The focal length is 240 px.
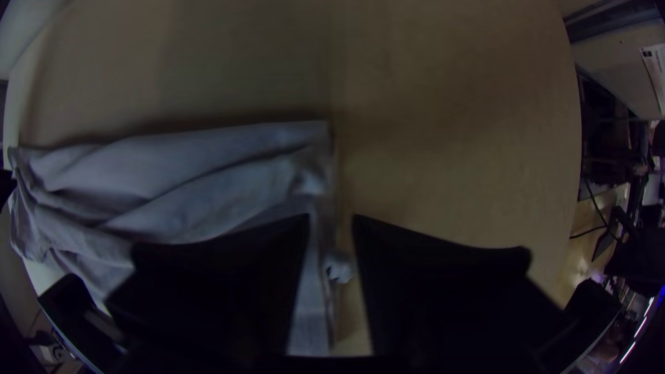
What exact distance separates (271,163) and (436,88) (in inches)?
4.86

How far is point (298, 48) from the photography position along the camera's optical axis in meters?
0.146

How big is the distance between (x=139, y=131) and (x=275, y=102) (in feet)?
0.381

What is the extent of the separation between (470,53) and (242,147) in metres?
0.181

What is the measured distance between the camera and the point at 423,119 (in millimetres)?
155

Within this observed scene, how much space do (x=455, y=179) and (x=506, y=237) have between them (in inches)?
3.65

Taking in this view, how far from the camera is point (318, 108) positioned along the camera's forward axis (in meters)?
0.150

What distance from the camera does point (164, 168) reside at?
122 millimetres

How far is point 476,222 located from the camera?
16.5 cm

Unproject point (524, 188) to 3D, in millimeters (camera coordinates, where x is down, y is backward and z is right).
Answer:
(29, -166, 179)

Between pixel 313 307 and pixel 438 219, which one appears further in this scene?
pixel 438 219

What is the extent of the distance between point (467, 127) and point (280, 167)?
0.137 metres

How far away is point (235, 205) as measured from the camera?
128mm

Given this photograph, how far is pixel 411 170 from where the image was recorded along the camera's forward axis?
15.8 cm

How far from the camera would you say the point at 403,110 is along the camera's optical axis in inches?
6.06

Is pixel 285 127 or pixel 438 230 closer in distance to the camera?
pixel 285 127

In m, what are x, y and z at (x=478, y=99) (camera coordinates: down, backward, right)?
(-0.046, -0.157, 0.115)

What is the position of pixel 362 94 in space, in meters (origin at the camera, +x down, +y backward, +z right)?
(-0.041, -0.151, 0.020)

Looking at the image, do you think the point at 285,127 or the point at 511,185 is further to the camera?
the point at 511,185

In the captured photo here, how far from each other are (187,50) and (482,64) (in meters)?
0.231

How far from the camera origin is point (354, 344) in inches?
6.60
